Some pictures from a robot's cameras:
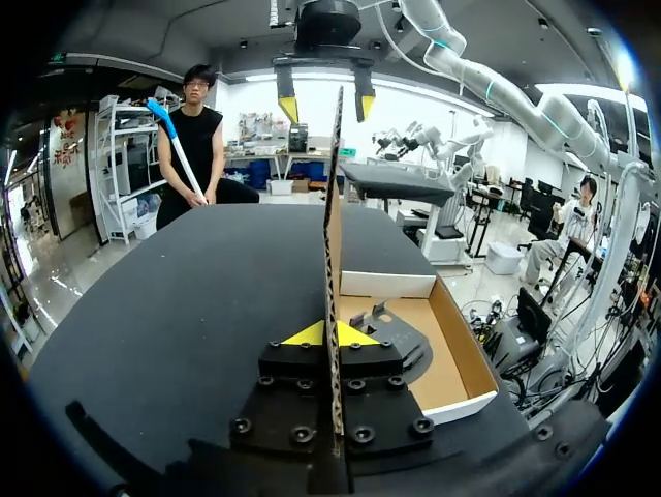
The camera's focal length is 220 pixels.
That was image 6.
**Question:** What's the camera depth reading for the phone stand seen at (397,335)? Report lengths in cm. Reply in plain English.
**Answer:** Approximately 21.3 cm.

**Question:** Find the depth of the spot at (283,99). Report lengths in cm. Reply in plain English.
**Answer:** 21.0 cm.

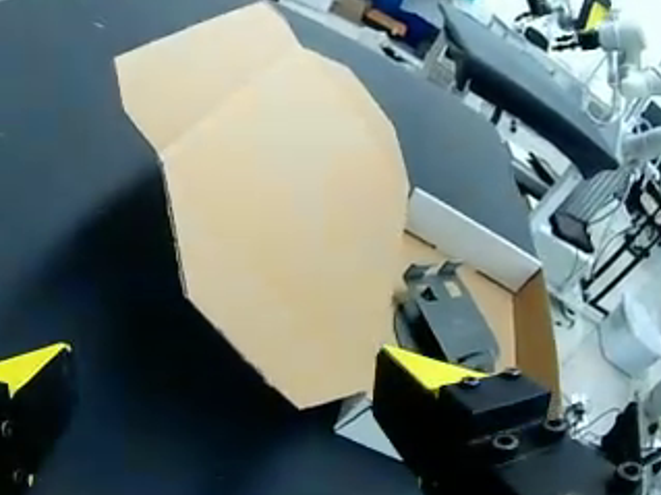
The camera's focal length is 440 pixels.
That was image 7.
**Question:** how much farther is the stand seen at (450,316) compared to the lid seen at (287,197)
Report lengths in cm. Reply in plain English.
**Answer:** Depth difference is 9.4 cm.

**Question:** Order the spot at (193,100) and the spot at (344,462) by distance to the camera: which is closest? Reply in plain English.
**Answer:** Closer: the spot at (193,100)

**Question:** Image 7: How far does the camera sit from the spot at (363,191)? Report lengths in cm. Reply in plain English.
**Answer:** I'd estimate 25.9 cm.

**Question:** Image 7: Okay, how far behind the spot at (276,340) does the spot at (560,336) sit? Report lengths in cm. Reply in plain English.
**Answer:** Around 171.4 cm deeper.

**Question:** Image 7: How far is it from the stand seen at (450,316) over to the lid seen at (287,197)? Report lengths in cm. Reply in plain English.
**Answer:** Roughly 15.5 cm.

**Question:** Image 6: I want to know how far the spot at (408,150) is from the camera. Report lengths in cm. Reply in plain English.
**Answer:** The depth is 136.7 cm.

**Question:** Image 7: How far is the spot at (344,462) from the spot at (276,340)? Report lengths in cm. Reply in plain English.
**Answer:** I get 9.8 cm.

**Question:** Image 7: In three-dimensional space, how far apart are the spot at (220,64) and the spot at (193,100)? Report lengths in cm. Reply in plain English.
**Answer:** 3.6 cm

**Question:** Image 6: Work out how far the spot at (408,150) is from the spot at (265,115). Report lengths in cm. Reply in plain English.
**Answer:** About 407.5 cm, straight-line.

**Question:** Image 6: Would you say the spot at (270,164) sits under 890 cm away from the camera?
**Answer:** yes

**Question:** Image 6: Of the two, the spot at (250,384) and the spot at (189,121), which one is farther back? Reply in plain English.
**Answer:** The spot at (189,121), by depth.

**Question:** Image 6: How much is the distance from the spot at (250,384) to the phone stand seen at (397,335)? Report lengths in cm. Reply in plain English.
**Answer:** My estimate is 16.1 cm.

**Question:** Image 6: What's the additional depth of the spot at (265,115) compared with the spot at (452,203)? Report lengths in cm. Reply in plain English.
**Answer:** by 231.1 cm

